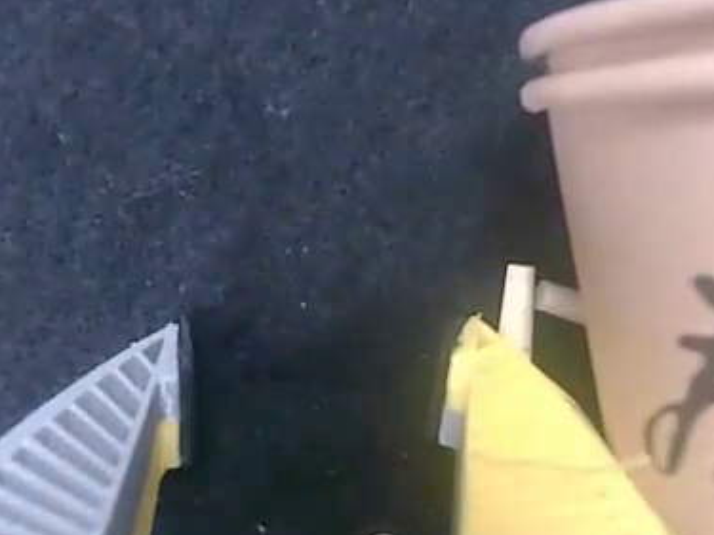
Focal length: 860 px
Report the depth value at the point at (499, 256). 13 centimeters
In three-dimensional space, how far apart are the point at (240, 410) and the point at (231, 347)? 1 centimeter
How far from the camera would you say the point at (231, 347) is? 12 centimeters
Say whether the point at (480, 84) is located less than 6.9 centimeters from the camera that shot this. No
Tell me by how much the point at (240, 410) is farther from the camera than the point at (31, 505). 4 centimeters
